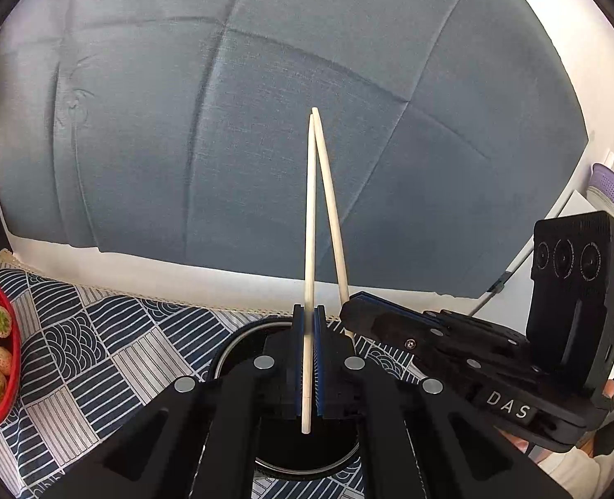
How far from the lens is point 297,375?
0.076 m

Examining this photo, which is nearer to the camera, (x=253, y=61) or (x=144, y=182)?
(x=253, y=61)

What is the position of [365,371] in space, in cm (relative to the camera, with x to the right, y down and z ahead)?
(1.9, 3.9, 7.4)

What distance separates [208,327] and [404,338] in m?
0.262

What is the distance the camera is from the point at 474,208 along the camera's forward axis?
1.224 ft

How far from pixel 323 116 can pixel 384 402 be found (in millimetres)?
252

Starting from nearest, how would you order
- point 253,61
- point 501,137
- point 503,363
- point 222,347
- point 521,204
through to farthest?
1. point 503,363
2. point 222,347
3. point 253,61
4. point 501,137
5. point 521,204

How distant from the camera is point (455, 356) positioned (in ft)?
0.269

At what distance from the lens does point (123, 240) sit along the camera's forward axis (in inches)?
11.35

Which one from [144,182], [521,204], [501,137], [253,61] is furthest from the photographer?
[521,204]

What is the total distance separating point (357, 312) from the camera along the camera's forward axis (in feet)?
0.406

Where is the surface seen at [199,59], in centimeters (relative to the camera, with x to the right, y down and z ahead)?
(-9.8, -17.4, 16.9)

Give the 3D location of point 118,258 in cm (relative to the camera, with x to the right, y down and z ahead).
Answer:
(-27.8, 1.3, 29.9)

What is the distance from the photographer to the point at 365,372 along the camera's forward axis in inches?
2.90

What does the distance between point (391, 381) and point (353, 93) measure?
0.834 ft

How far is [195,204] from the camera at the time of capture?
0.912 feet

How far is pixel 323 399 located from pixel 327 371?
0.44 inches

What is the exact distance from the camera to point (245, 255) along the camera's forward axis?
0.352m

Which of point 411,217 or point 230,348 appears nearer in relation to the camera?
point 230,348

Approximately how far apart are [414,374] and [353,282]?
19.9 cm

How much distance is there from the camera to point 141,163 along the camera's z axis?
22.4 centimetres

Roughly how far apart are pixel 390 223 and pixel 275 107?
0.753 feet

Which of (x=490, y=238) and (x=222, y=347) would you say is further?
(x=490, y=238)
